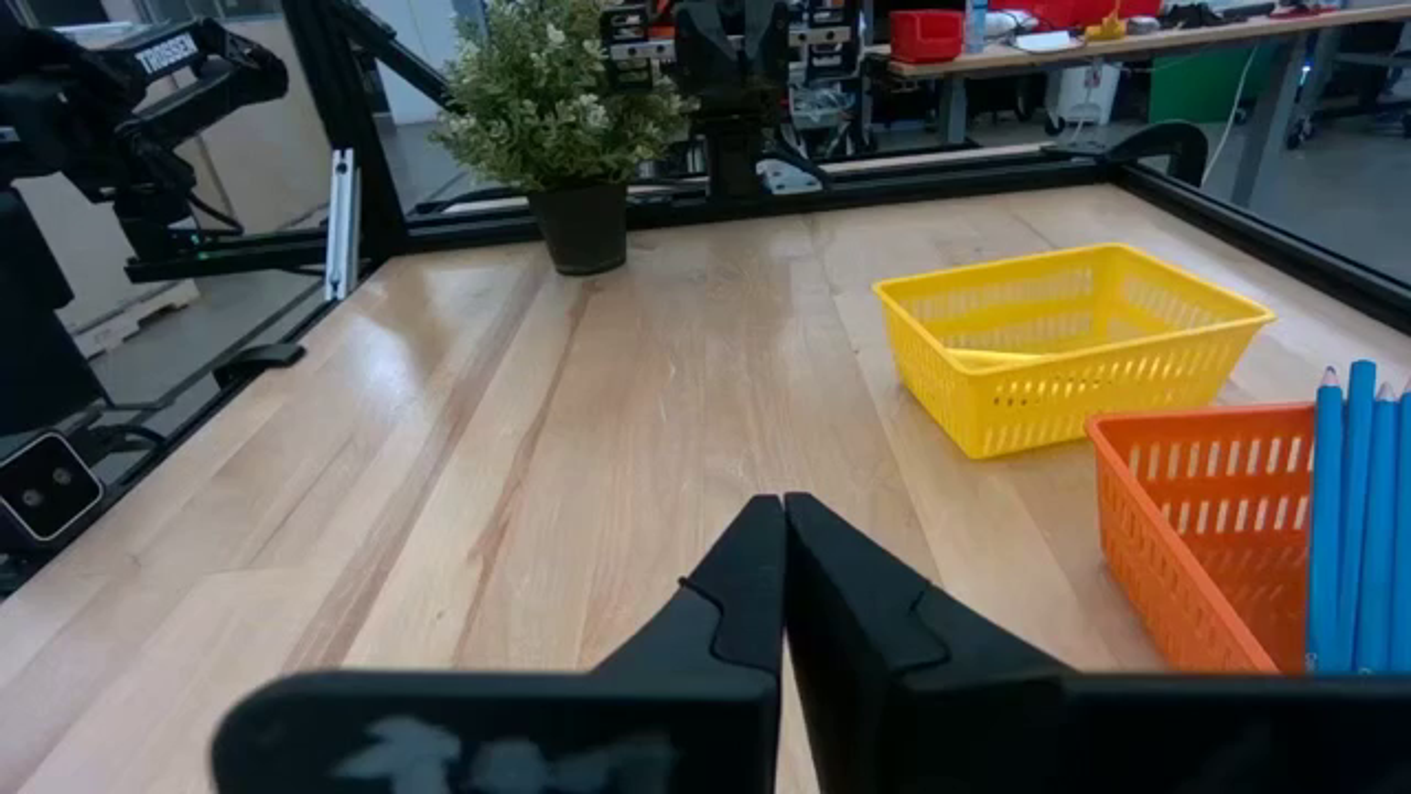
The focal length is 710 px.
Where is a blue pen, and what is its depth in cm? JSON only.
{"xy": [1379, 543], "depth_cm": 21.8}
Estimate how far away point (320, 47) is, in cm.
62.3
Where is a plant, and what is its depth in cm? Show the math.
Pixel: (552, 133)
Opposite edges: (450, 95), (675, 95)
Apparent span = 675 - 450 = 225 px
Actual span ≈ 16.9 cm
Depth = focal length × actual span / apparent span = 710 × 16.9 / 225 = 53.3 cm
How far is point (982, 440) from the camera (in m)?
0.326
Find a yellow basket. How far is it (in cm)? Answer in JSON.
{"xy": [1085, 365], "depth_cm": 31.0}
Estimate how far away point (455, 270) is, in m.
0.666
